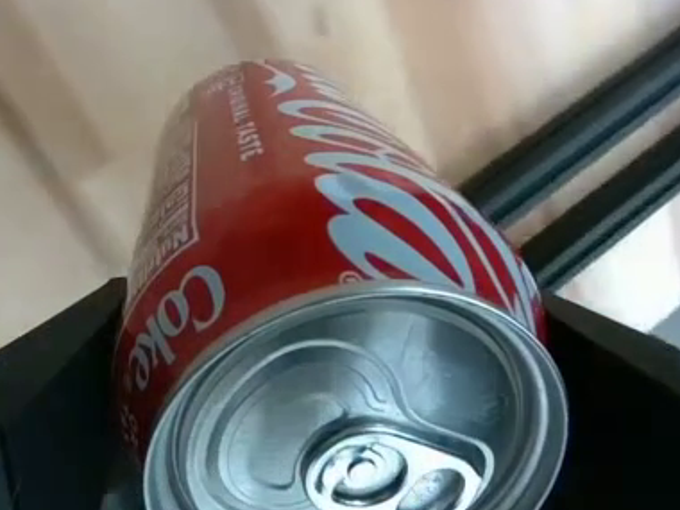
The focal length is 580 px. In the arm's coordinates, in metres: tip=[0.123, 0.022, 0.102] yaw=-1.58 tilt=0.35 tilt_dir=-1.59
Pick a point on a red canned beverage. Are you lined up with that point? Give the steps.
Red canned beverage: at (340, 394)
Spot straight below the gripper: (196, 154)
Gap right in the image: about -0.014 m (measured parallel to the ground, though from here the point appears right of the landing spot)
Gap up in the image: about 0.009 m (measured parallel to the ground, though from here the point appears below the landing spot)
Image right, in the arm's axes = (cos(yaw), sin(yaw)) = (cos(-1.58), sin(-1.58)) = (-0.009, -1.000)
Image up, in the arm's axes = (-sin(yaw), cos(yaw)) = (1.000, -0.009)
Move = gap right * image right + gap up * image up = -0.014 * (-0.009, -1.000) + 0.009 * (1.000, -0.009) = (0.009, 0.014) m
Goal = tip + move = (0.123, 0.022) + (0.009, 0.014) = (0.132, 0.036) m
Distance to move = sqrt(0.009^2 + 0.014^2) = 0.017 m
Lined up (within 0.02 m)? 0.017 < 0.02, so yes
